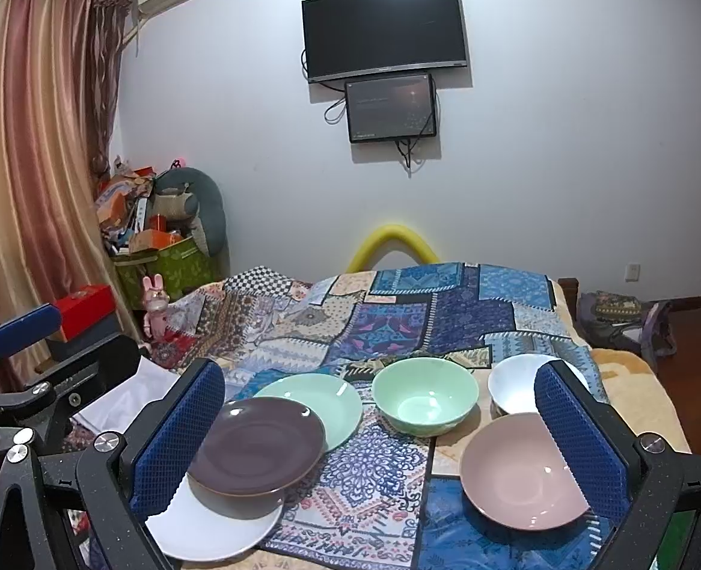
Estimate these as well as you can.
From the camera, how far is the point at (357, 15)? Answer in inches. 53.5
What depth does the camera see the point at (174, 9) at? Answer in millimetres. 1586
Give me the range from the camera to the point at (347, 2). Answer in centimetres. 134.3
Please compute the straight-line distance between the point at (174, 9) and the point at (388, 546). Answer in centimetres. 253.0
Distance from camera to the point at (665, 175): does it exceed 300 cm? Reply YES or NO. NO
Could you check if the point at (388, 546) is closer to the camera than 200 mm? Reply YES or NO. NO
